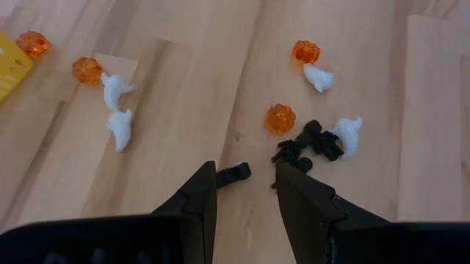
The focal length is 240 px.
Query: depth of the small white ghost @ <118, 125>
In cm, please. Roughly is fine. Leave out the unit.
Result: 18
Query: Move the end effector until it points at the yellow bin @ <15, 61> — how far in each direction, sideways and vertical in cm? Roughly is fine. Leave out the unit. Count right and down as positive.
Result: -19, -5
Query: need to line the fingers up with the small white ghost @ <118, 125>, which way, left or right?
Result: left
